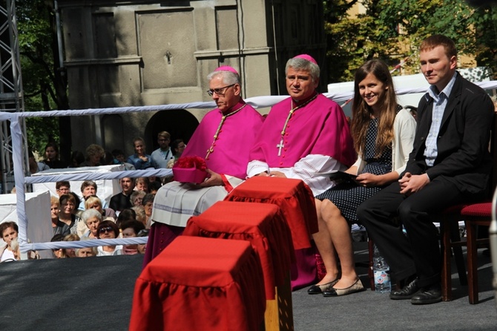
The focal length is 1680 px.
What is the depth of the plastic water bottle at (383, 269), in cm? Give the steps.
Edges: (375, 245), (380, 292)
Real size ≈ 28.2 cm
Apparent size = sqrt((380 - 375)^2 + (292 - 245)^2) = 47 px
Distance = focal length * real size / apparent size = 1680 * 28.2 / 47 = 1008.0 cm
